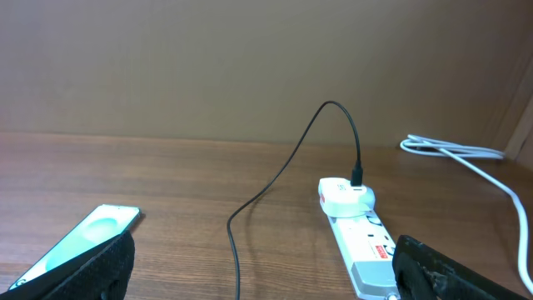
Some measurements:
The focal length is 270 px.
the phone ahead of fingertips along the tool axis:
226 mm
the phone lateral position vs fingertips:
213 mm left
